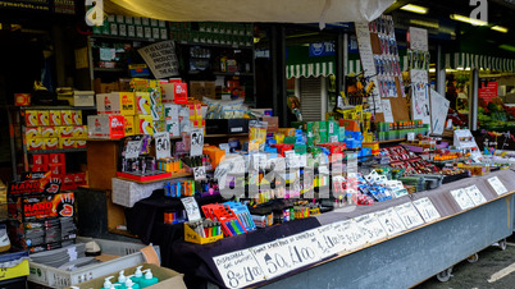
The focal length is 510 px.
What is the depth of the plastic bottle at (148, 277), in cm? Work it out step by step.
Endpoints: (139, 285), (157, 278)
True span ≈ 12.1 cm
Span in the image = √((157 - 139)² + (285 - 278)²) = 19 px
Depth = focal length × true span / span in the image = 510 × 12.1 / 19 = 324.8 cm
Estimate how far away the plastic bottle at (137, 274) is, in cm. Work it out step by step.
Endpoints: (141, 267), (132, 281)
True span ≈ 10.4 cm
Span in the image = √((141 - 132)² + (281 - 267)²) = 17 px
Depth = focal length × true span / span in the image = 510 × 10.4 / 17 = 312.0 cm
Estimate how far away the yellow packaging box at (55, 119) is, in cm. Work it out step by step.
Endpoints: (55, 109), (55, 126)
True span ≈ 19.4 cm
Span in the image = 126 - 109 = 17 px
Depth = focal length × true span / span in the image = 510 × 19.4 / 17 = 582.0 cm
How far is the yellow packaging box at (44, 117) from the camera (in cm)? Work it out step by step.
Endpoints: (44, 110), (44, 126)
True span ≈ 18.9 cm
Span in the image = 126 - 110 = 16 px
Depth = focal length × true span / span in the image = 510 × 18.9 / 16 = 602.4 cm
